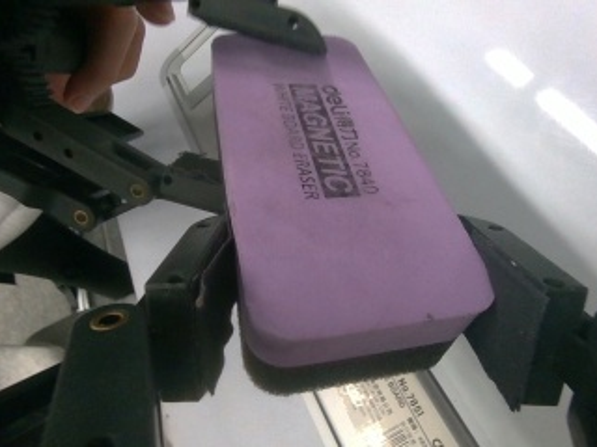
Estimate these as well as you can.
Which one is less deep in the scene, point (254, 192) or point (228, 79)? point (254, 192)
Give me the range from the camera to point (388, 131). 10.5 centimetres
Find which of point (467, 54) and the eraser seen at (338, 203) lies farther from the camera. point (467, 54)
